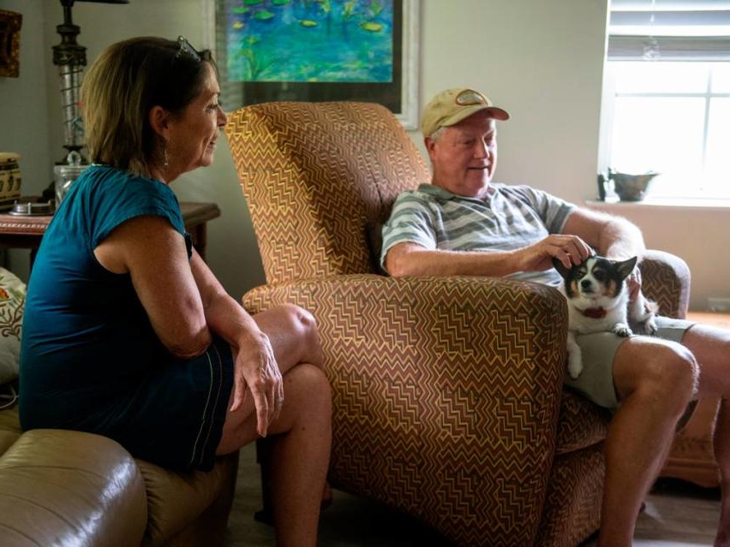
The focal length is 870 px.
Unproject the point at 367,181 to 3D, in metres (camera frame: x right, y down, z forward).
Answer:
(0.01, -0.23, 2.19)

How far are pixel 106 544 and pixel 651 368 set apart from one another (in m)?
1.08

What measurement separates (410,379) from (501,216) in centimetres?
62

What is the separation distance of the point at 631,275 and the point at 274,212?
2.75 ft

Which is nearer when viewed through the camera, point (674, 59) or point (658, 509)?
point (658, 509)

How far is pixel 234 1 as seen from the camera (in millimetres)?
2914

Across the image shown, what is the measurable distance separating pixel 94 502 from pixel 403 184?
1.31m

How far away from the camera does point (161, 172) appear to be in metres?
1.54

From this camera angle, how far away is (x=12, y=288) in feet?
6.26

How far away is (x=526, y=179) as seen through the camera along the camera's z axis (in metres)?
2.95

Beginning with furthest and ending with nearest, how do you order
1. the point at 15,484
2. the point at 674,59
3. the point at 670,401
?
the point at 674,59 > the point at 670,401 > the point at 15,484

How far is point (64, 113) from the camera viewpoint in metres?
2.56

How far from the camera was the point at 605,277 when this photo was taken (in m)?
1.82

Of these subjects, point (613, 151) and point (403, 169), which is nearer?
point (403, 169)

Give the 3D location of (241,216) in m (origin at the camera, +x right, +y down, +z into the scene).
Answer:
(-0.44, -0.20, 3.09)

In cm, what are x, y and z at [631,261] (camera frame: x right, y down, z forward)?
(55, -2, 180)

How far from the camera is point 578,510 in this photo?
1904mm

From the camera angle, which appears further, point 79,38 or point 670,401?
point 79,38

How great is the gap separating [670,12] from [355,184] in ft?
4.69

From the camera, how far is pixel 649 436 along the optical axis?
1.72 meters

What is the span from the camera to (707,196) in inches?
122

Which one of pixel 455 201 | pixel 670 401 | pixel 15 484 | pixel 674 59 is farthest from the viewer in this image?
pixel 674 59

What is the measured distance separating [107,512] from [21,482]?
0.42 feet
